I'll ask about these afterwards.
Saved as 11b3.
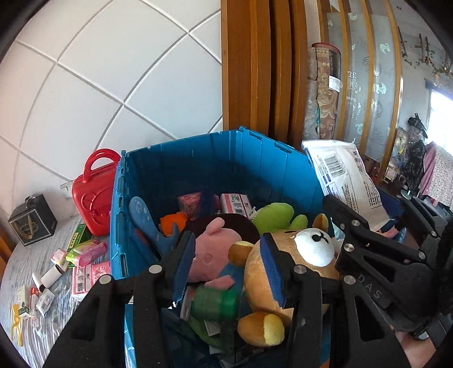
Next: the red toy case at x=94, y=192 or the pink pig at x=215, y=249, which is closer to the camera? The pink pig.
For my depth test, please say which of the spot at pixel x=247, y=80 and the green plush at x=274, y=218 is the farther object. The spot at pixel x=247, y=80.
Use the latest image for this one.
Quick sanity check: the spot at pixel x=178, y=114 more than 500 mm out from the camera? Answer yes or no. Yes.
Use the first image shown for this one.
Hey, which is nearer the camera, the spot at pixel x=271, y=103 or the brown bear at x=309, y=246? The brown bear at x=309, y=246.
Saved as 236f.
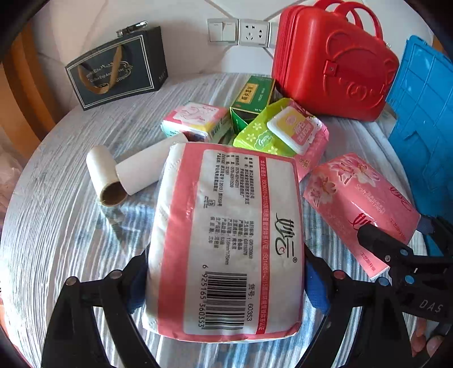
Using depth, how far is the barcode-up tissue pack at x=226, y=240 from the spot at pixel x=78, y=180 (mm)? 307 mm.
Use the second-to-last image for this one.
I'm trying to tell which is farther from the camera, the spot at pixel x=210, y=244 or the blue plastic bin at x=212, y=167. The blue plastic bin at x=212, y=167.
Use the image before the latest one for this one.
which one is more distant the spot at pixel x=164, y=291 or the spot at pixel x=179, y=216 The spot at pixel x=179, y=216.
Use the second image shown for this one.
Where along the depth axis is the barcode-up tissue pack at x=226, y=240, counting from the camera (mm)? 83 mm.
